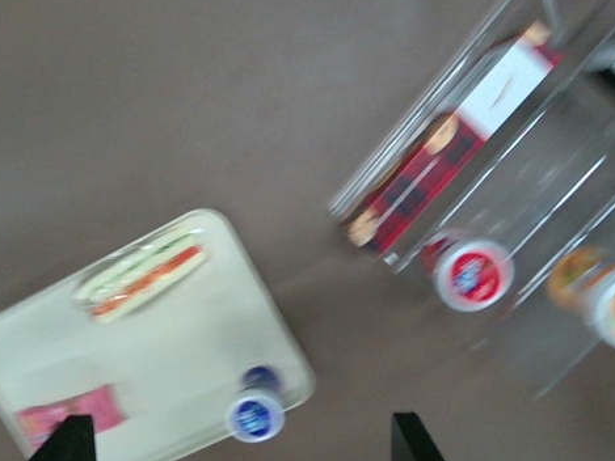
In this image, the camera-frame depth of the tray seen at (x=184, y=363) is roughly 60.0 centimeters.
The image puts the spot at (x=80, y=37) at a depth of 55.0 centimeters.
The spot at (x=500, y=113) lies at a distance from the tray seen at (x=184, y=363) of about 43.8 centimeters.
